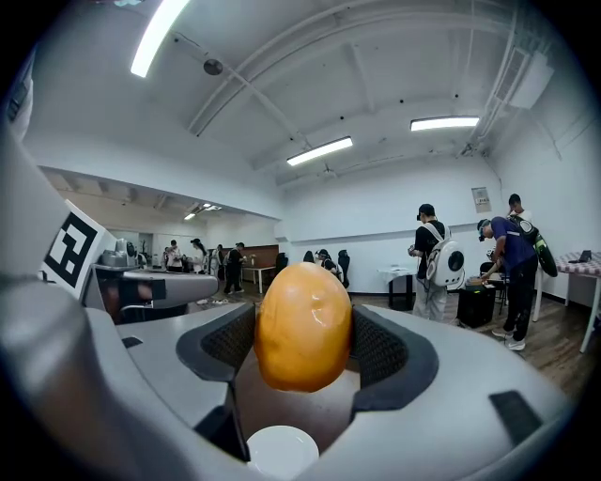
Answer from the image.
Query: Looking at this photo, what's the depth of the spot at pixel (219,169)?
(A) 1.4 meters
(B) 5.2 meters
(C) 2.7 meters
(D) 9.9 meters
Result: C
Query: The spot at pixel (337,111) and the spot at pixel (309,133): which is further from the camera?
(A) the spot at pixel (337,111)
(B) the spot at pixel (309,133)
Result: B
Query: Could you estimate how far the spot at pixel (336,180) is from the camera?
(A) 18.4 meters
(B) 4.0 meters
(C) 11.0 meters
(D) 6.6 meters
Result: B
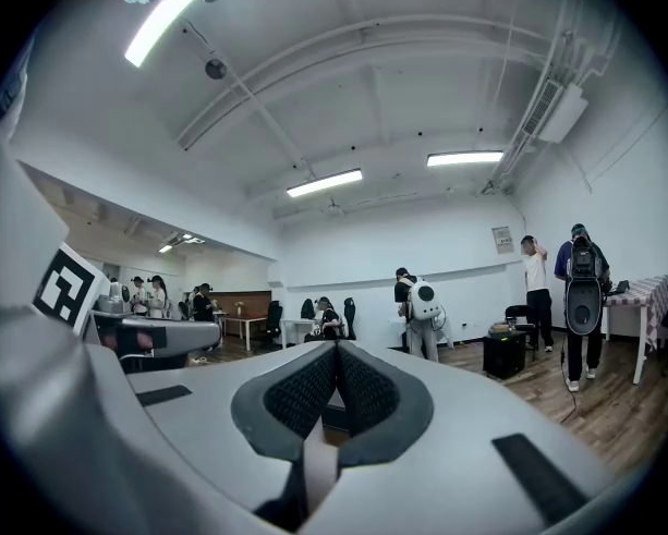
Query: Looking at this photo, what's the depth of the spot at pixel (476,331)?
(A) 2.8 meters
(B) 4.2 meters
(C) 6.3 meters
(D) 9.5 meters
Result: A
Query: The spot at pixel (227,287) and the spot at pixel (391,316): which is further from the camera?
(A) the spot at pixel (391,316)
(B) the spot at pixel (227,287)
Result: B
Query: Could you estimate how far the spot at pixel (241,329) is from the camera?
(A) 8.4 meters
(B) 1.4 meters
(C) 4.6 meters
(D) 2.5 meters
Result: C
